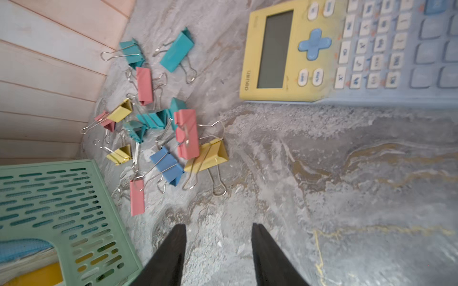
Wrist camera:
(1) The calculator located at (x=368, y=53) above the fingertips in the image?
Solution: yes
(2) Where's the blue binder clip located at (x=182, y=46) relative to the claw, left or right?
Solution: left
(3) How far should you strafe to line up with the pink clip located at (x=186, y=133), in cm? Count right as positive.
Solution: -4
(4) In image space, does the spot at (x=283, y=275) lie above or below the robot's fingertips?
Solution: below
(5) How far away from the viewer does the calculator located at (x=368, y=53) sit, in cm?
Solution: 11
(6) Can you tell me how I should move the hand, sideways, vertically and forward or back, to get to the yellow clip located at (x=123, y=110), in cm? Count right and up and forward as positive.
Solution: [-17, 1, 21]
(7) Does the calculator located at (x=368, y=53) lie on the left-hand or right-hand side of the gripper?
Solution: right
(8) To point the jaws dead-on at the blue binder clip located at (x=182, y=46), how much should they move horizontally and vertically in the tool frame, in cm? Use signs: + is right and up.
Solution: [-5, 10]
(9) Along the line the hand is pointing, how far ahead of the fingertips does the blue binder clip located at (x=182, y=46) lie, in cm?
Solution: 17
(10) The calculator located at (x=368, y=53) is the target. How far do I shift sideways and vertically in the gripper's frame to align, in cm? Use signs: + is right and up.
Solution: [10, 9]
